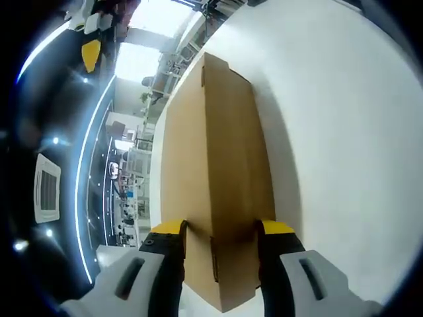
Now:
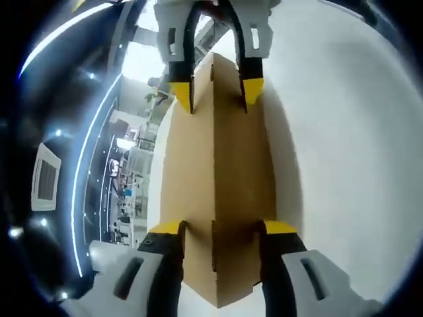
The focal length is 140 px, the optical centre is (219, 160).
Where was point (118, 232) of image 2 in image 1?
[123, 234]
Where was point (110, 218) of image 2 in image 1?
[114, 221]
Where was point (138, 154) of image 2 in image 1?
[137, 154]
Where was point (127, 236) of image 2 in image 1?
[132, 237]
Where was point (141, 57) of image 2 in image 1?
[134, 56]
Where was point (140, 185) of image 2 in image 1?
[141, 185]
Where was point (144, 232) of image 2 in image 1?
[147, 233]
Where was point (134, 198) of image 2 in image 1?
[136, 199]
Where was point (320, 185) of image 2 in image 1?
[318, 184]
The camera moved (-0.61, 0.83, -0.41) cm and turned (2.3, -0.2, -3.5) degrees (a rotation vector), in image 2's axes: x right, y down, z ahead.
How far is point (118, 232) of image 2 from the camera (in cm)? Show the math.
Same point in image 1: (123, 234)
Lens distortion: too large to triangulate
Depth ≈ 379.5 cm
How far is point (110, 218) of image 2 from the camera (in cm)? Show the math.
Same point in image 1: (114, 221)
Lens distortion: too large to triangulate
Depth ≈ 407.1 cm
